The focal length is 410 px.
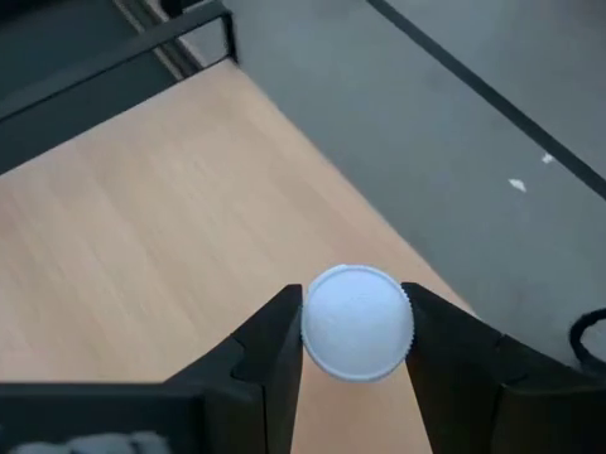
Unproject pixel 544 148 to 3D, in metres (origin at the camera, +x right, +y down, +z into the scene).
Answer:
(0.878, -0.286, 1.460)

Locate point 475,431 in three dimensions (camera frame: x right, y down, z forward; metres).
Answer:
(0.028, 0.033, 0.065)

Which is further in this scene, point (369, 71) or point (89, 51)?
point (369, 71)

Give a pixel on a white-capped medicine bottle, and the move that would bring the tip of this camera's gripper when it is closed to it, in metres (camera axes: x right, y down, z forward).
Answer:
[357, 320], offset (0.000, 0.002, -0.017)

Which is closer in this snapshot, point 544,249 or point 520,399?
point 520,399

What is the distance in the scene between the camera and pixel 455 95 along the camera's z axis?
5.153 feet

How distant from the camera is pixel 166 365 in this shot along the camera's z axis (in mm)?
155

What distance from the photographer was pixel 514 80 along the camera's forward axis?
1.611 meters

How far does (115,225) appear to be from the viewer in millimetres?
180

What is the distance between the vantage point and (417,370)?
0.295 feet

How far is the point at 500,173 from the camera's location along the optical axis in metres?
1.413

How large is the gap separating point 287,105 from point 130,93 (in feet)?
3.857

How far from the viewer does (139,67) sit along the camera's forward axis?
425 mm

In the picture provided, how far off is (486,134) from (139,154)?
5.011ft

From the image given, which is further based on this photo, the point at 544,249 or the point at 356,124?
the point at 356,124

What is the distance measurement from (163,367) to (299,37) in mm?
1755

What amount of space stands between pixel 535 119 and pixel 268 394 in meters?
1.765

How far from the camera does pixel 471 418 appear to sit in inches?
2.59
